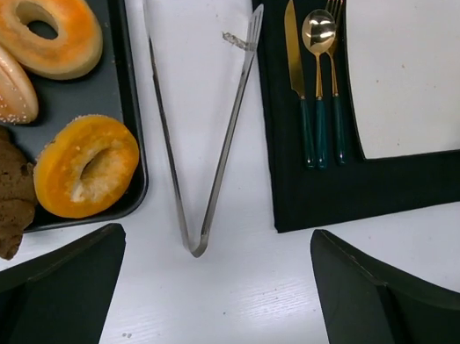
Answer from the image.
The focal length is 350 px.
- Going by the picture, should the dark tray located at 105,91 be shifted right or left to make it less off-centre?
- right
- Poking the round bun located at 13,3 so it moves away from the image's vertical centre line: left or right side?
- right
